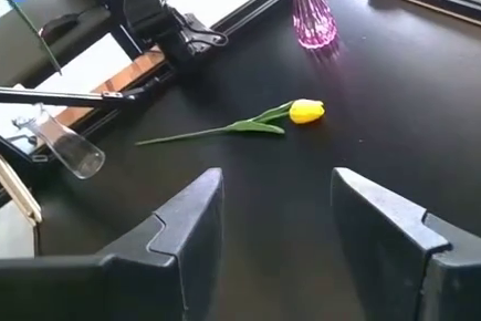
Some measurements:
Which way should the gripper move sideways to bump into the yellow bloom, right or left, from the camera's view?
right
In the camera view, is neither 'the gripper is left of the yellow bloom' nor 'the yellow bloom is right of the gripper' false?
yes
